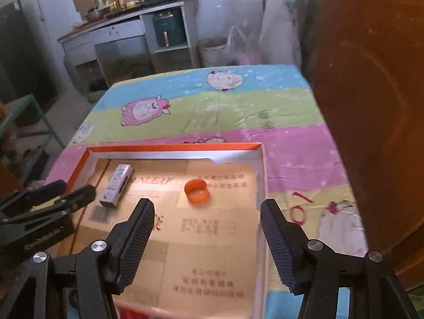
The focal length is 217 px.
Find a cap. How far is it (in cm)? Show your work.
Position in the image: (197, 191)
Edge pixels: (193, 178), (201, 207)
Size in the image = sqrt((201 - 193)^2 + (207 - 178)^2) = 30 px
Actual size ≈ 3.8 cm
Depth = focal length * actual size / size in the image = 217 * 3.8 / 30 = 27.5 cm
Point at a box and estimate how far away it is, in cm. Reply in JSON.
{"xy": [115, 185], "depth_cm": 29.6}
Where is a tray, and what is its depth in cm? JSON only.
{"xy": [262, 187], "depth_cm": 26.3}
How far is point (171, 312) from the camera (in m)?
0.179
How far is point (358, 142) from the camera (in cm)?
60.5
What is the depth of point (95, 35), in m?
1.432
